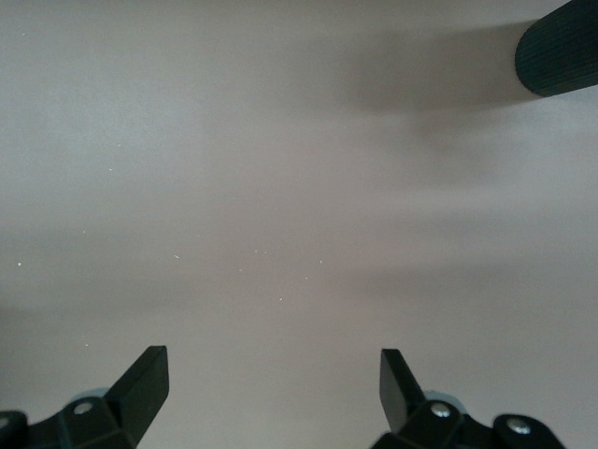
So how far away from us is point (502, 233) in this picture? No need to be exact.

approx. 50 centimetres

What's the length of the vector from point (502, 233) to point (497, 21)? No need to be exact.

approx. 27 centimetres

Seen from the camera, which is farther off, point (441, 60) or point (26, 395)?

point (26, 395)

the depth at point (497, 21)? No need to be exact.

approx. 45 centimetres

